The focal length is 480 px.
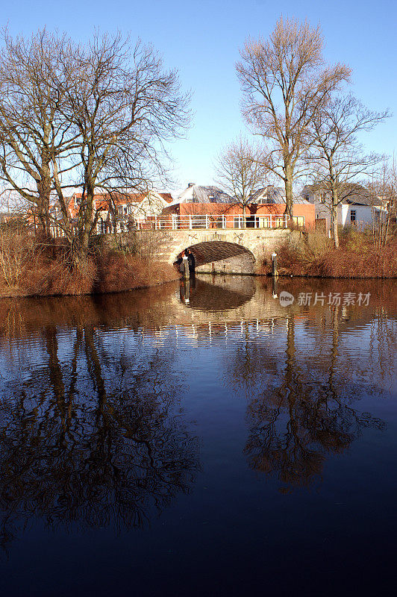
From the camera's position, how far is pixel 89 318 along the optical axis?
1744 centimetres

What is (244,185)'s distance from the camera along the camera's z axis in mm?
49656

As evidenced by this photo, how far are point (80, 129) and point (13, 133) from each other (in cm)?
315

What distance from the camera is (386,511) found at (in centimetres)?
484

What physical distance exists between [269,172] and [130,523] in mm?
34920

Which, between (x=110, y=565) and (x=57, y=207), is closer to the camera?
(x=110, y=565)

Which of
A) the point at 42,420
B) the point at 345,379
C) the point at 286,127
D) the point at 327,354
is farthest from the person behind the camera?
the point at 286,127

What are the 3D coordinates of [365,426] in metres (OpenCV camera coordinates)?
(2.37, 1.82, 6.77)

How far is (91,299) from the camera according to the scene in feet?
77.2

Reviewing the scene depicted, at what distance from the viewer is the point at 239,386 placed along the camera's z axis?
866 centimetres

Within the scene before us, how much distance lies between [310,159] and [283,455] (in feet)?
108

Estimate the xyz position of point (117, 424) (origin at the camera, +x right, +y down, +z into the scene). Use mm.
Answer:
(-1212, 1883, 7145)

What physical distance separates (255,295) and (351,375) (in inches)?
600

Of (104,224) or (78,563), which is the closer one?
(78,563)

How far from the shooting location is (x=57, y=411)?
7.77 metres

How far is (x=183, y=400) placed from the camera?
8.08m

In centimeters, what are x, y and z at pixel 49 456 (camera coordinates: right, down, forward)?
(-194, 205, 620)

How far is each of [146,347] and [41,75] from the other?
639 inches

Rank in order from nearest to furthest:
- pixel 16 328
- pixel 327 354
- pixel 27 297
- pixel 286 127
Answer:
pixel 327 354, pixel 16 328, pixel 27 297, pixel 286 127

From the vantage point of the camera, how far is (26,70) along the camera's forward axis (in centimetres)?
2203

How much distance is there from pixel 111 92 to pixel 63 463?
2108 cm

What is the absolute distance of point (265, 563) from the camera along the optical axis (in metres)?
4.23

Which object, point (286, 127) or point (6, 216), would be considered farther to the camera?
point (286, 127)
